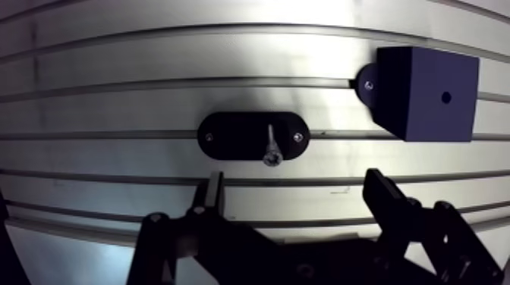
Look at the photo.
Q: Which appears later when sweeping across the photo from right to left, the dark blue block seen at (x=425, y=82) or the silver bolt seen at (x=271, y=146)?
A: The silver bolt
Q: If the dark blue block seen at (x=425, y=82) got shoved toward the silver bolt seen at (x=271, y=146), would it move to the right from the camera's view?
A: No
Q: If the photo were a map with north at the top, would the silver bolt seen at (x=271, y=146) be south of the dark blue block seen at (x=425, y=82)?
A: Yes
